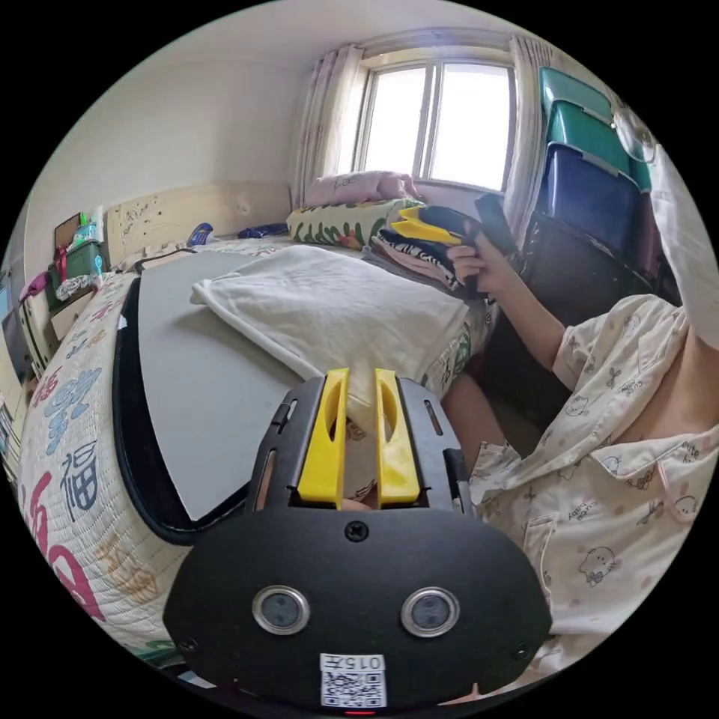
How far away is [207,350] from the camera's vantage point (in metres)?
0.235

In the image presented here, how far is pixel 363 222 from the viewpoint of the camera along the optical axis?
105.5cm

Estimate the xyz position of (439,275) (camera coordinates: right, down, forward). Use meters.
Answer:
(0.228, -0.277, 0.579)

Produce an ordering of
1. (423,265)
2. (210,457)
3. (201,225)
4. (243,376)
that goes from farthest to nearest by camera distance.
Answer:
(201,225), (423,265), (243,376), (210,457)

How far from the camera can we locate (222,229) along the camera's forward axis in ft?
5.784

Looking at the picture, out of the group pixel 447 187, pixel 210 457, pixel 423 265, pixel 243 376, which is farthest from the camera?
pixel 447 187

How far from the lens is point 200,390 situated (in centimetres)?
18.5

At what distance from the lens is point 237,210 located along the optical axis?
1.797m

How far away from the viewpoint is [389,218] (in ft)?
3.171

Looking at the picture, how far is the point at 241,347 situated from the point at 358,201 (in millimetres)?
1422

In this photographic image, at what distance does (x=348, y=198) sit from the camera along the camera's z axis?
118.6 centimetres

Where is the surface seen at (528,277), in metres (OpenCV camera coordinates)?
(0.667, -0.361, 0.649)

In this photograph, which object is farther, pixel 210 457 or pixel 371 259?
pixel 371 259

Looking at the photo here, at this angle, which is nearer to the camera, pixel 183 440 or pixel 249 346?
pixel 183 440

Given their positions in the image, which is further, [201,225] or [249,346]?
[201,225]

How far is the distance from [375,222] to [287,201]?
214.9cm

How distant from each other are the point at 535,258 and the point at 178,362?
1116 mm

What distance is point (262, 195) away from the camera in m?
1.916

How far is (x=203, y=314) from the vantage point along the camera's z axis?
1.029ft

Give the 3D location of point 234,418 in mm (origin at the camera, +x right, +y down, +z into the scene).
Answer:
(-119, 47, 168)

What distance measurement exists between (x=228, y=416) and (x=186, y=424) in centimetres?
4.5

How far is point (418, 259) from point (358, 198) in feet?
3.110

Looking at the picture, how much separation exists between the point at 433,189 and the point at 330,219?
884 millimetres
